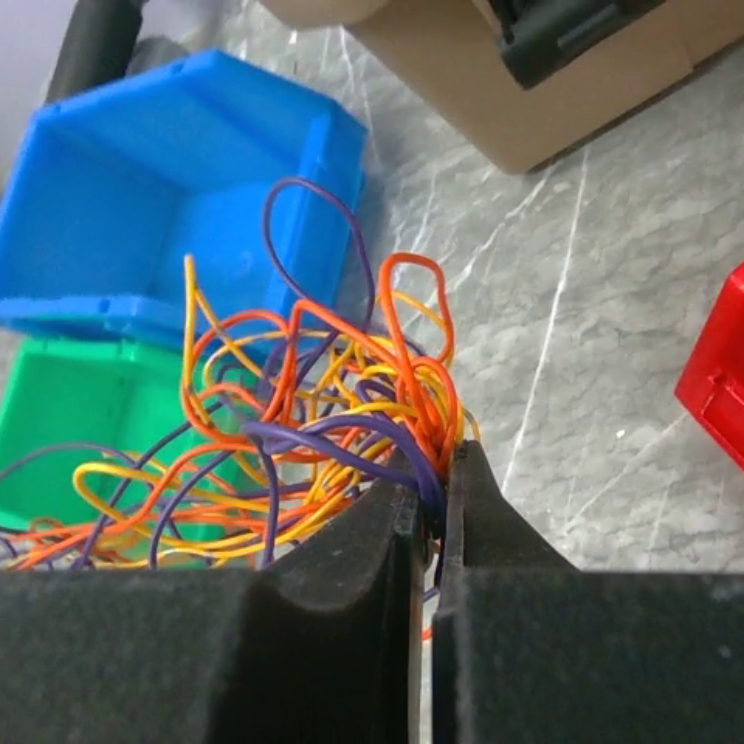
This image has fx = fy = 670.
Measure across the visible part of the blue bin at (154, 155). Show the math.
Real size ~ 15.9 cm
Edge pixels: (131, 338), (231, 58)
Size in the image = sqrt((231 - 131)**2 + (338 - 58)**2) = 297 px
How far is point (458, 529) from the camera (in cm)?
9.1
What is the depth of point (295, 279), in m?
0.37
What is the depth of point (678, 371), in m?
0.29
